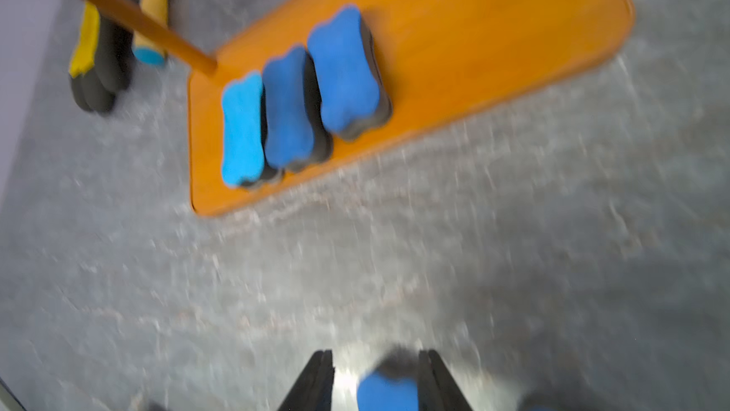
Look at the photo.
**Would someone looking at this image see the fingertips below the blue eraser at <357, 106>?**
Yes.

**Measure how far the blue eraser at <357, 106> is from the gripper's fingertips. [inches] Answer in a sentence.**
The distance from the fingertips to the blue eraser at <357, 106> is 4.6 inches.

